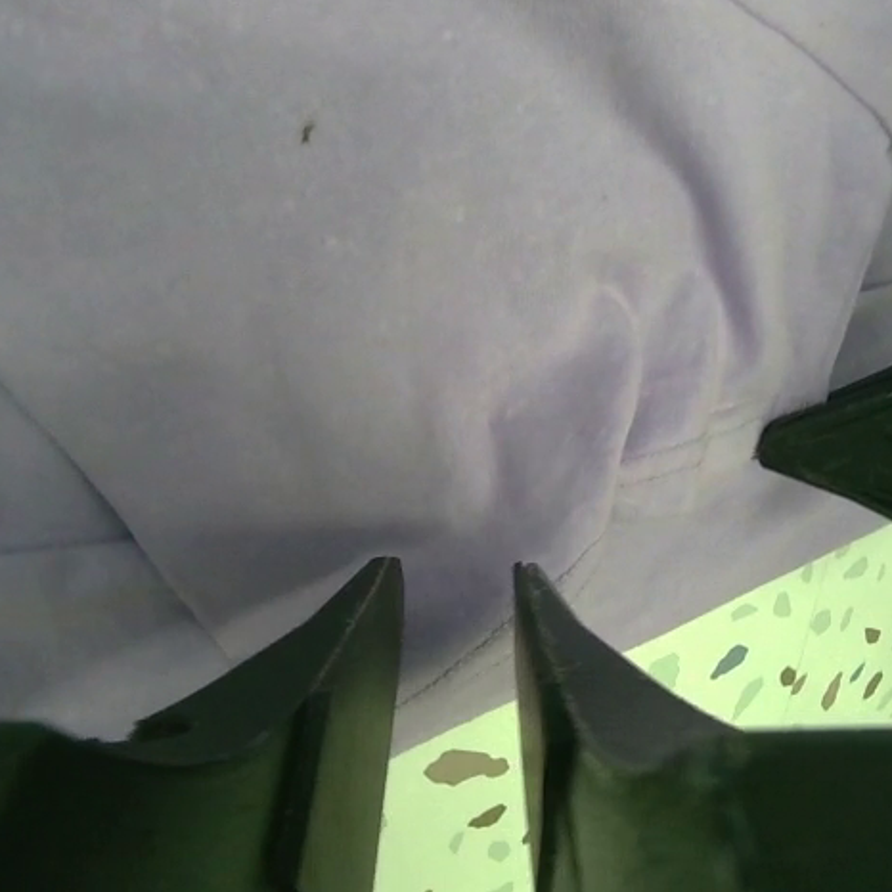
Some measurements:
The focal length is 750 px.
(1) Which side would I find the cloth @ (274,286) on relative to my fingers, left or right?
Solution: Left.
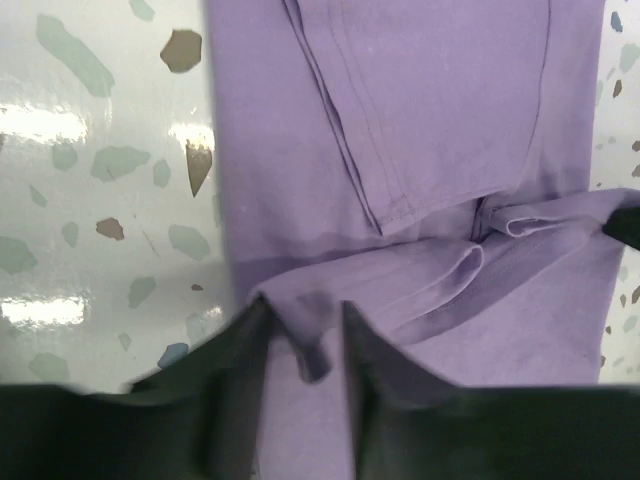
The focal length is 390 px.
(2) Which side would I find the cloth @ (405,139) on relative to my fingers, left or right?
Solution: Right.
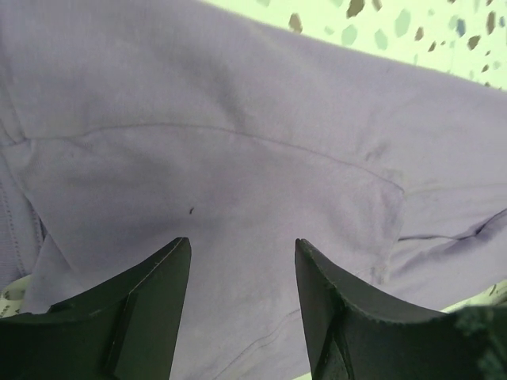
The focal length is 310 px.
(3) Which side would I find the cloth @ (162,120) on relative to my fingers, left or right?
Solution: Left.
